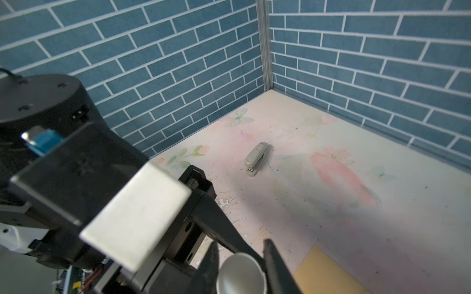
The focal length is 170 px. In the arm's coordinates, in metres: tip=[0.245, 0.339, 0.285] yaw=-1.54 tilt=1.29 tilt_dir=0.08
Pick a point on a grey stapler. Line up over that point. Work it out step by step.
Grey stapler: at (257, 158)
Going straight down, the gripper lands at: (241, 256)
Offset right in the image ≈ 0.012 m
Offset up in the image ≈ 0.293 m
Image right, in the arm's axes = (cos(yaw), sin(yaw)) = (cos(-1.54), sin(-1.54)) = (0.031, -1.000)
Image up, in the arm's axes = (-sin(yaw), cos(yaw)) = (1.000, 0.031)
Move = offset right × image right + offset up × image up = 0.012 × (0.031, -1.000) + 0.293 × (1.000, 0.031) = (0.293, -0.003) m
Goal = tip + move = (0.245, 0.339) + (0.293, -0.003) = (0.538, 0.336) m
Length of the move = √(0.293² + (-0.003)²) = 0.293 m
Lined up before moving (within 0.02 m)? 0.293 ≥ 0.02, so no
